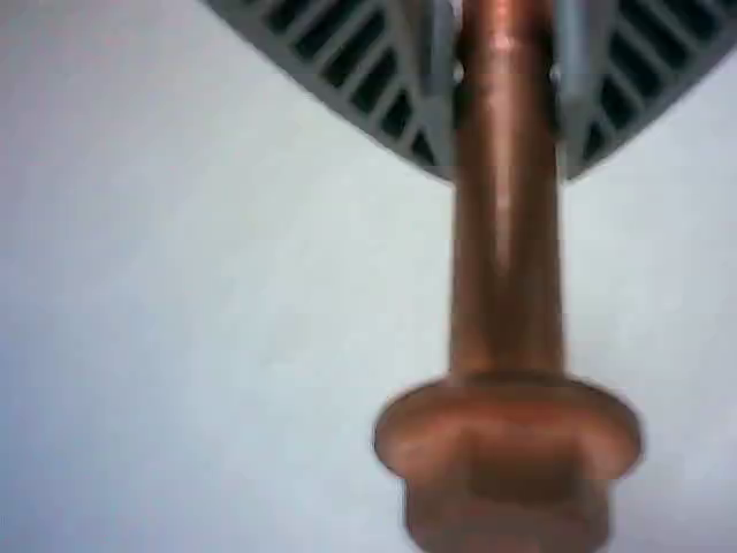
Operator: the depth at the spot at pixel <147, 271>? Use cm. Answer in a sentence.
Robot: From where the picture was taken, the spot at pixel <147, 271> is about 18.0 cm away.
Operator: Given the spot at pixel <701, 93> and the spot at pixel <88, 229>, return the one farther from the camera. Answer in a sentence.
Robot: In this photo, of the spot at pixel <701, 93> and the spot at pixel <88, 229>, the more distant one is the spot at pixel <88, 229>.
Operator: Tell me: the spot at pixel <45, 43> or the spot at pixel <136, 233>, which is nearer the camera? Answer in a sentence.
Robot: Between the spot at pixel <45, 43> and the spot at pixel <136, 233>, the one that comes first in depth is the spot at pixel <45, 43>.
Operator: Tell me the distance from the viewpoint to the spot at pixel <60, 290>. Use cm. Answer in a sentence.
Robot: The range from the camera to the spot at pixel <60, 290> is 18.6 cm.
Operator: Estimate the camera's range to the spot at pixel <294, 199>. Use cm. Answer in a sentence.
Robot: Along the camera's viewing axis, the spot at pixel <294, 199> is 16.4 cm out.
